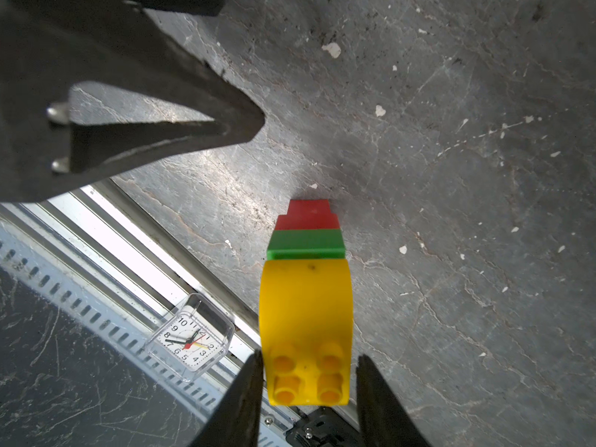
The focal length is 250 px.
fingers to the yellow brick at column 307, row 292 how far
Reply in plain English. Straight-line range from the fingertips to the yellow brick at column 307, row 292: 27 millimetres.
fingers to the green brick at column 287, row 249 how far
Reply in plain English. Straight-line range from the fingertips to the green brick at column 287, row 249: 44 millimetres.
